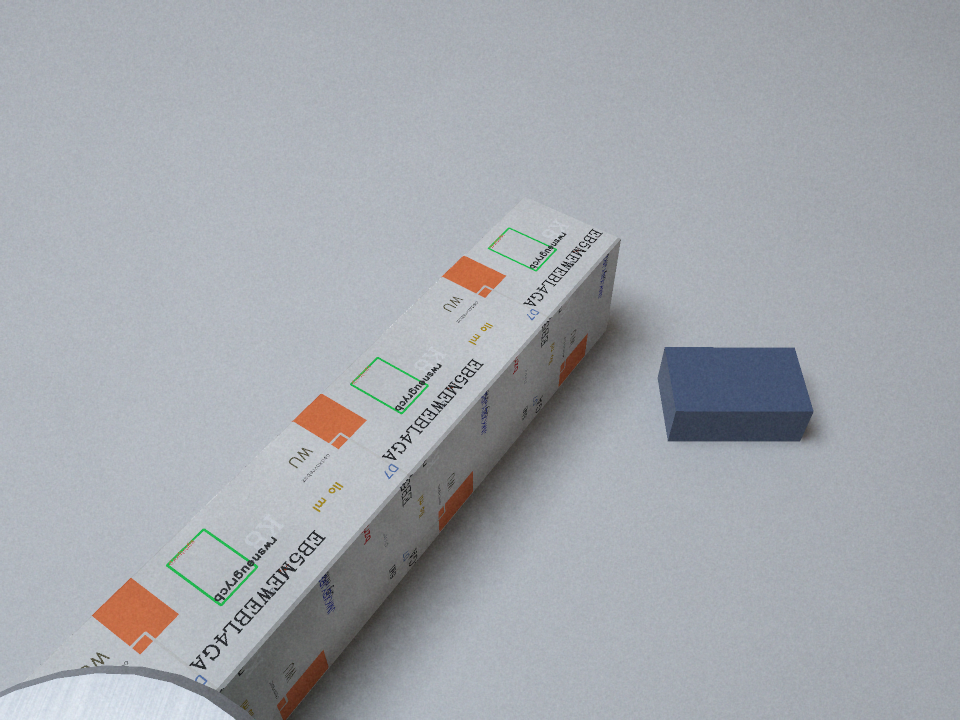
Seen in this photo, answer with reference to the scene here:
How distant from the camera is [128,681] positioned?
0.13 metres

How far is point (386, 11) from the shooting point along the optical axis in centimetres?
47.1

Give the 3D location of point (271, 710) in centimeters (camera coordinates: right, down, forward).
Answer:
(-5.1, 8.6, 22.6)

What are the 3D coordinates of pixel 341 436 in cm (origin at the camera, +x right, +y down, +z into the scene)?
(-3.6, 2.0, 24.2)

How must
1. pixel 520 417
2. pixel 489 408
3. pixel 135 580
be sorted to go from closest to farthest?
pixel 135 580, pixel 489 408, pixel 520 417

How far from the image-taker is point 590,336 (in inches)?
12.34

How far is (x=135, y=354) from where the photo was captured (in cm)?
31.9

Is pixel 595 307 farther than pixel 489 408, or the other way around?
pixel 595 307

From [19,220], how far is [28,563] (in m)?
0.16

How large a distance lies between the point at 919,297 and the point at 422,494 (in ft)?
0.68

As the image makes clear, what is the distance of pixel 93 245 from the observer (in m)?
0.35

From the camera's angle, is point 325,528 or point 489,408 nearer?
point 325,528

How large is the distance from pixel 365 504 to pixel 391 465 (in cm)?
1.3

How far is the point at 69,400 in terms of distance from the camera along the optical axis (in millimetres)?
306

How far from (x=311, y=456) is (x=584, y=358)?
11.6 centimetres

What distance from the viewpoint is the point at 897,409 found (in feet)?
1.00

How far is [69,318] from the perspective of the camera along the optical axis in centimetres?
33.0

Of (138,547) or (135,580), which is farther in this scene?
(138,547)

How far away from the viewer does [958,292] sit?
34.1 cm

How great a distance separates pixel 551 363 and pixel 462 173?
0.13 meters

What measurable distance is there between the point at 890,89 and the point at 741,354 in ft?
0.68

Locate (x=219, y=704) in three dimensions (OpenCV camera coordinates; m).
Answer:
(-0.037, 0.049, 0.130)

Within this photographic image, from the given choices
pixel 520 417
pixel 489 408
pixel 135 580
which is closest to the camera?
pixel 135 580
